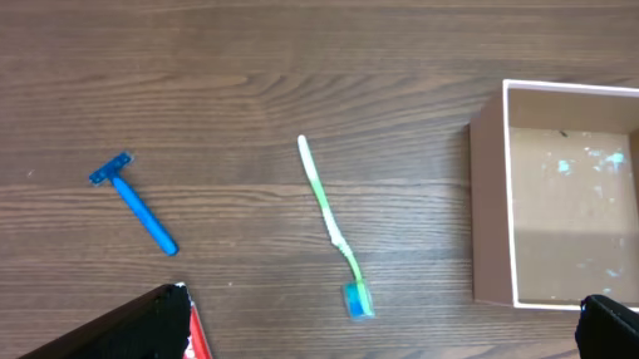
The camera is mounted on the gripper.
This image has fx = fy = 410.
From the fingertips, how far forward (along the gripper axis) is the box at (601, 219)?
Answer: 28.7 cm.
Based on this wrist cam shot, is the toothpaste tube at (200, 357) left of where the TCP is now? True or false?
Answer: True.
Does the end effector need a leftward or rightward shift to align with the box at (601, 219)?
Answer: Right.
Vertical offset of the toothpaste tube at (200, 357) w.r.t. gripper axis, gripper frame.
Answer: Down by 22.8 cm.
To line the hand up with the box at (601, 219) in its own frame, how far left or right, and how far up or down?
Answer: Right by 23.1 cm, then down by 16.7 cm.
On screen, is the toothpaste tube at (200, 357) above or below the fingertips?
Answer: Below.
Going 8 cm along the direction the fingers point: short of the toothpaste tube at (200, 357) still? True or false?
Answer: True.
